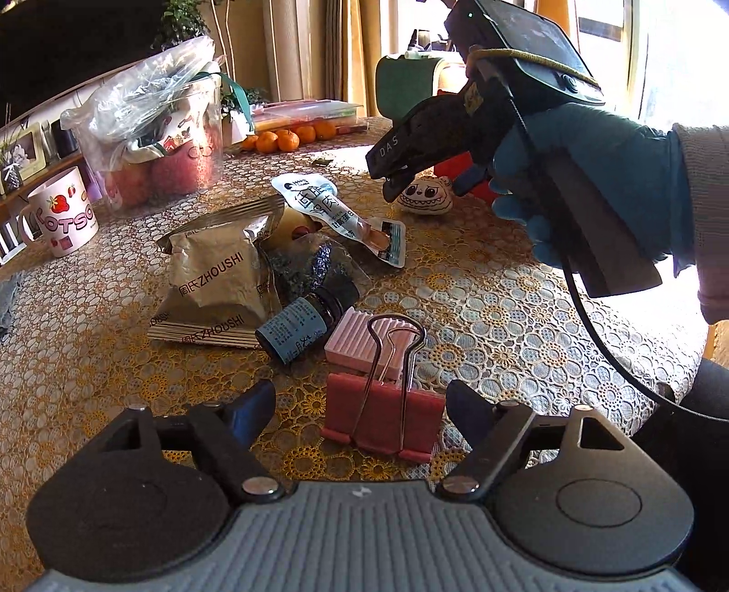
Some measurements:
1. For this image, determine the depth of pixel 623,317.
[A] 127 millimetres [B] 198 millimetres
B
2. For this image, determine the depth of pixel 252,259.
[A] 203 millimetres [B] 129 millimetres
A
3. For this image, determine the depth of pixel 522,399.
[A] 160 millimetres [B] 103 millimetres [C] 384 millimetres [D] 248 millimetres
A
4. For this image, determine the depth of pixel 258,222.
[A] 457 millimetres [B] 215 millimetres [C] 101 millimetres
B
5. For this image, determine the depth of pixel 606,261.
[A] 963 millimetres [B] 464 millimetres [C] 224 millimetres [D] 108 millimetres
D
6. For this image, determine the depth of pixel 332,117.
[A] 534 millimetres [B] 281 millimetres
A
